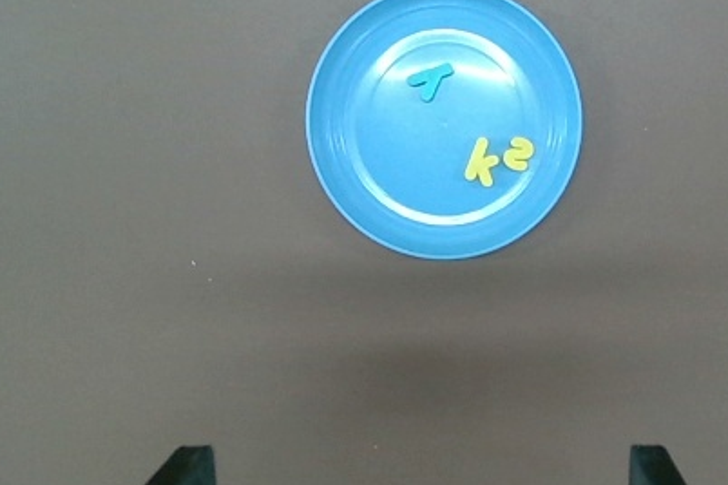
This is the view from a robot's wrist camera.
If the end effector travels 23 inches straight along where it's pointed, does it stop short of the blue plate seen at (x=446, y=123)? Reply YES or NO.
NO
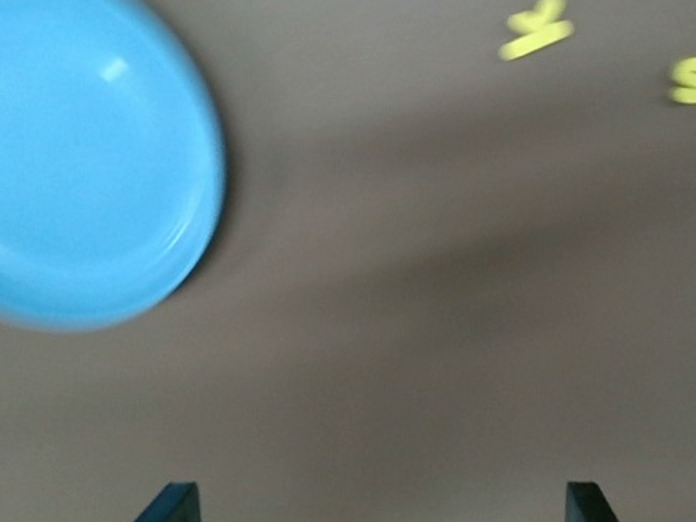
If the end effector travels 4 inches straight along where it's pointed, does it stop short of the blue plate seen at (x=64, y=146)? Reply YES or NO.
YES
